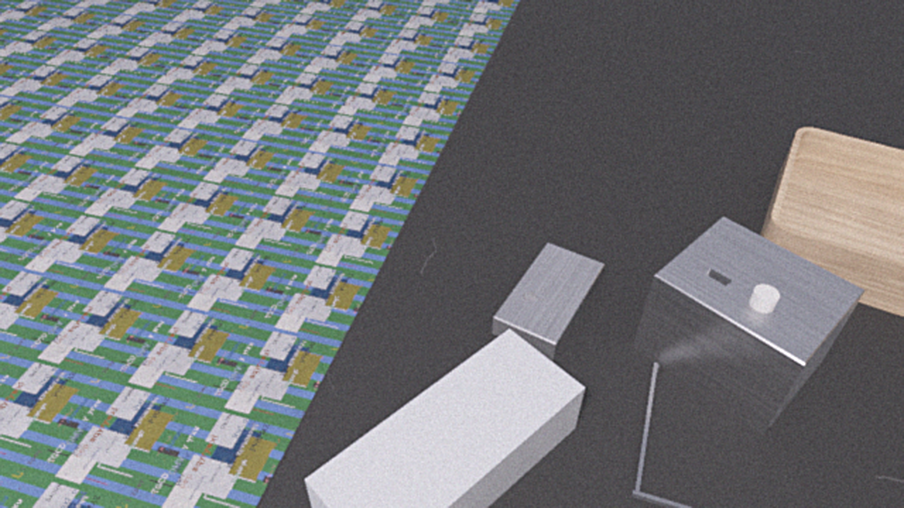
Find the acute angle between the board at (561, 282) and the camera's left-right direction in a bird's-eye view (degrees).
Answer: 60°
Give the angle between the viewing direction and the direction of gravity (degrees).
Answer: 47°
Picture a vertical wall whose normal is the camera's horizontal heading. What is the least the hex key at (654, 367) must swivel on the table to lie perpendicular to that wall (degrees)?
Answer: 18°
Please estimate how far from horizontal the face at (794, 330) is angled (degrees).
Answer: 0°
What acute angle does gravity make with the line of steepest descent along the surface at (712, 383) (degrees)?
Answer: 0°
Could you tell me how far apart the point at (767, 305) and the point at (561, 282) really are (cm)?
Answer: 9.7 cm
